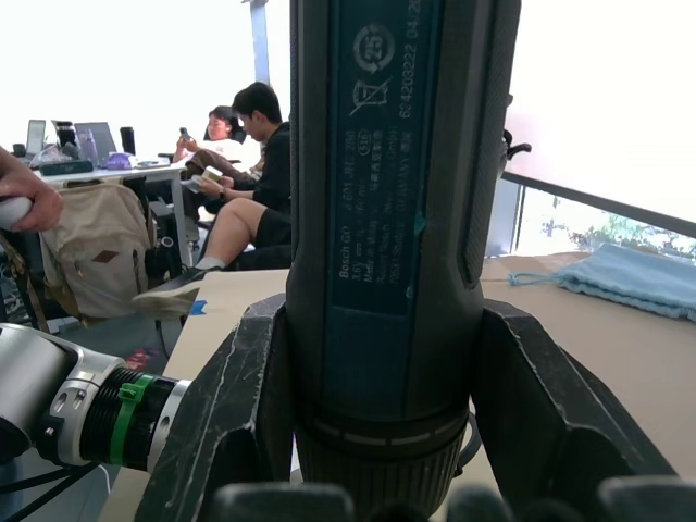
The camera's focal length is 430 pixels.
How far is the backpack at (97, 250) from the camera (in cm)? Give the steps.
True span ≈ 38.9 cm
Endpoints: (89, 186), (107, 316)
Span in pixels = √((107 - 89)² + (316 - 186)²) = 131 px
Depth = focal length · true span / span in pixels = 430 · 38.9 / 131 = 127.7 cm
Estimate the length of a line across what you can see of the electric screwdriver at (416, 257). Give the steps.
True span ≈ 3.2 cm
Endpoints: (294, 255), (482, 259)
Span in pixels = √((482 - 294)² + (259 - 255)²) = 188 px
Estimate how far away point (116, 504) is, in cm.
27.7
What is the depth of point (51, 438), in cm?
23.7
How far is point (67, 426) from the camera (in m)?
0.237
